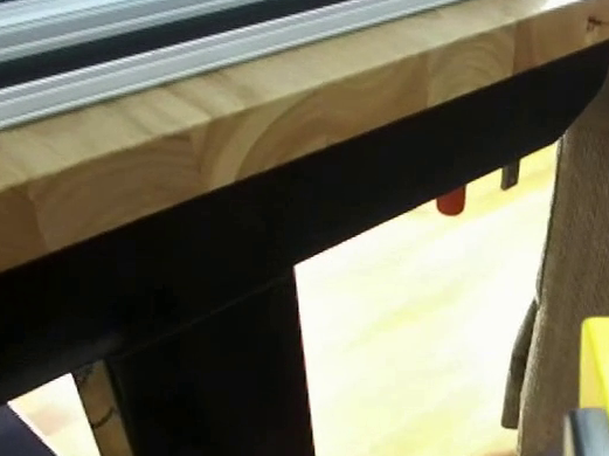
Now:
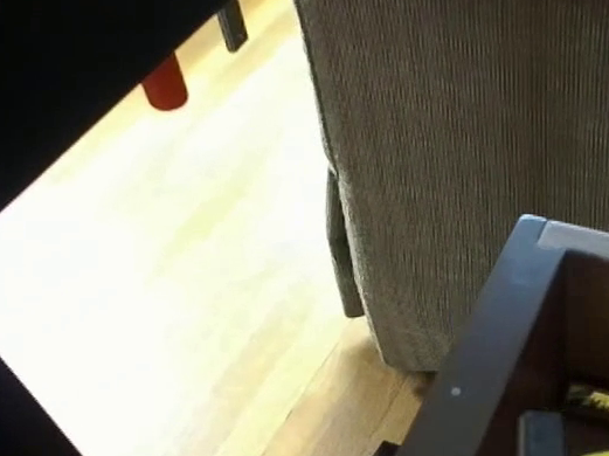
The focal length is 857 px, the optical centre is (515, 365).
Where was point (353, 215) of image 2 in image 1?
[539, 341]
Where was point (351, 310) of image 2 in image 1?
[507, 420]
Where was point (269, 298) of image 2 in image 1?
[443, 390]
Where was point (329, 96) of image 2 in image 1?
[555, 243]
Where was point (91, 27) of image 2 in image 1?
[439, 152]
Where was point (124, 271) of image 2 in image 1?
[338, 330]
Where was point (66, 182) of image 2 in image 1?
hidden
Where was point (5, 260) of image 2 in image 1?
hidden
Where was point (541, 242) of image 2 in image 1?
out of view
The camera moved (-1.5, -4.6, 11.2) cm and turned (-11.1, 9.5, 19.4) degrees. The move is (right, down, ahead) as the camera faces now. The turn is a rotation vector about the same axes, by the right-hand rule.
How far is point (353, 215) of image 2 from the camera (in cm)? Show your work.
Same point in image 1: (539, 341)
Lens distortion: small
With the camera's turn undone = (539, 341) rotated by (11.1, -9.5, -19.4) degrees = (359, 191)
Disparity in y = 191 - 215 = -24 px
Pixels from centre = 191 - 365 = -174 px
Depth = (focal length * move down - pixels from centre * move ahead) / disparity = (857 * (-4.6) - (-174) * 11.2) / (-24) = (-3942.2 - (-1948.8)) / (-24) = -1993.4 / (-24) = 83.1 cm
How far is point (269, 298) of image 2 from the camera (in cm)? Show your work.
Same point in image 1: (443, 390)
Lens distortion: small
With the camera's turn undone = (443, 390) rotated by (11.1, -9.5, -19.4) degrees = (282, 272)
Disparity in y = 272 - 298 = -26 px
Pixels from centre = 272 - 365 = -93 px
Depth = (focal length * move down - pixels from centre * move ahead) / disparity = (857 * (-4.6) - (-93) * 11.2) / (-26) = (-3942.2 - (-1041.6)) / (-26) = -2900.6 / (-26) = 111.6 cm
